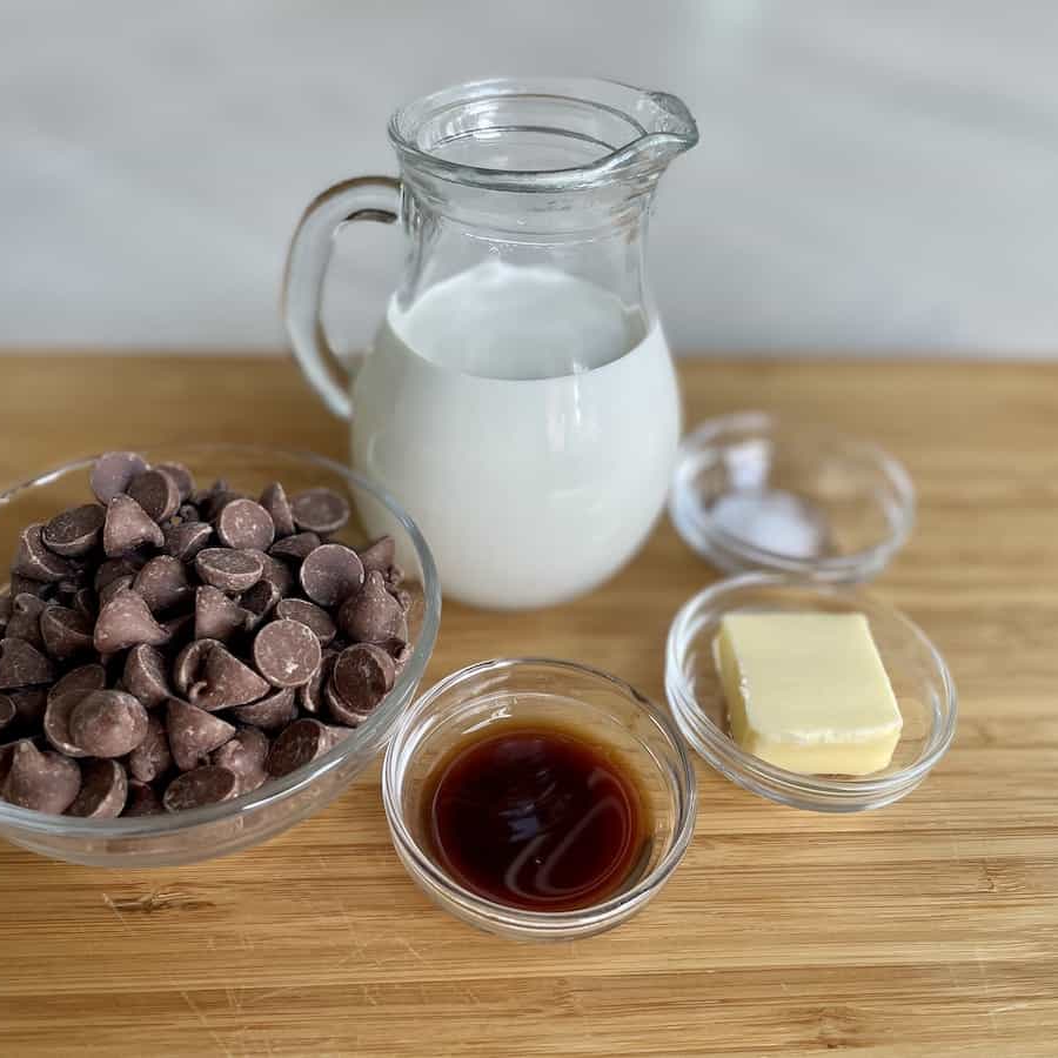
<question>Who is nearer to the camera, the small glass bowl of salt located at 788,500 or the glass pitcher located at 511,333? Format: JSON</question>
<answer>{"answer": "glass pitcher"}</answer>
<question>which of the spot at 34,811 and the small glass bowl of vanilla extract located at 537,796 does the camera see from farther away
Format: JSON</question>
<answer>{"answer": "small glass bowl of vanilla extract located at 537,796"}</answer>
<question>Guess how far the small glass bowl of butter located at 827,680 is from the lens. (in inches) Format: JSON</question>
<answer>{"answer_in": 12.1}</answer>
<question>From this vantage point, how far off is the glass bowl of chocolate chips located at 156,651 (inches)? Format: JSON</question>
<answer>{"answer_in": 10.9}</answer>
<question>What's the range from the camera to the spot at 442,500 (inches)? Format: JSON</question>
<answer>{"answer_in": 12.3}</answer>
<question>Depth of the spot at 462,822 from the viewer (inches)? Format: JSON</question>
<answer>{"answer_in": 11.5}</answer>
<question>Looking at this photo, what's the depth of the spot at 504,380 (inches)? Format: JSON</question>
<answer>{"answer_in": 11.6}</answer>
